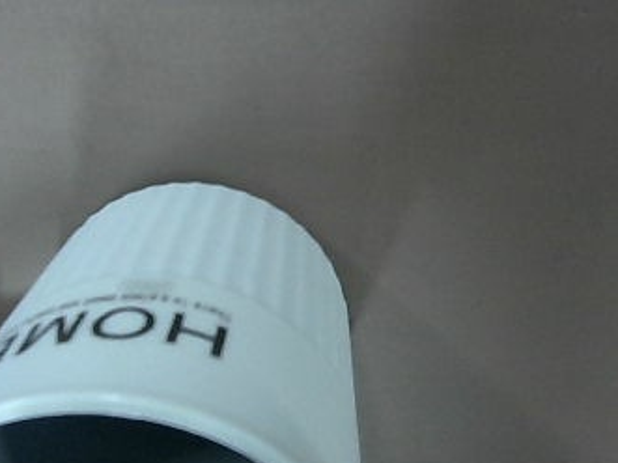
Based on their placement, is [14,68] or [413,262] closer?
[14,68]

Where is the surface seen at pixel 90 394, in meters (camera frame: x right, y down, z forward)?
(-0.032, 0.024, 0.124)

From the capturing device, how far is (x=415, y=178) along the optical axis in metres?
0.210

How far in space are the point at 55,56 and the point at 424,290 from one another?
0.107 meters

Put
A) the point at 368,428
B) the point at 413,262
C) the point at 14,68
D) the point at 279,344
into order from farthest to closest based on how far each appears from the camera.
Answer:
the point at 368,428
the point at 413,262
the point at 14,68
the point at 279,344

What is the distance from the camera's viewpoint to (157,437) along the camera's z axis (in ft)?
0.741

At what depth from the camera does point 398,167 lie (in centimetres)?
20.9

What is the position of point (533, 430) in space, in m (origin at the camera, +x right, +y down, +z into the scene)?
(0.062, 0.055, 0.241)

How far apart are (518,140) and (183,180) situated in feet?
0.263

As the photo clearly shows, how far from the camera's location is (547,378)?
23.3cm

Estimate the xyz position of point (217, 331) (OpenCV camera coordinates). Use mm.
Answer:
(-16, 17, 146)

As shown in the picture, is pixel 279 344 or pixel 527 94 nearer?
pixel 279 344

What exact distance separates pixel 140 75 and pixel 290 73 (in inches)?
1.36

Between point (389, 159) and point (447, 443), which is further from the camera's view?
point (447, 443)

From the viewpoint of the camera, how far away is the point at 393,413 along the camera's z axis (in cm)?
23.8

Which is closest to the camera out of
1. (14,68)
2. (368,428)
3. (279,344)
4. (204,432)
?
(204,432)

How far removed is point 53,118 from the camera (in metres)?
0.204

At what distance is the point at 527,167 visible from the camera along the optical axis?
209mm

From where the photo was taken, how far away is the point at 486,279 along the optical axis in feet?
0.726

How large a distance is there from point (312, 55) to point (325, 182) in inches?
1.22

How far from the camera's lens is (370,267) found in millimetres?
220

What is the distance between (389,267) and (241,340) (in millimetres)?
80

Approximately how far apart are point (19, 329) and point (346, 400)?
2.46 inches
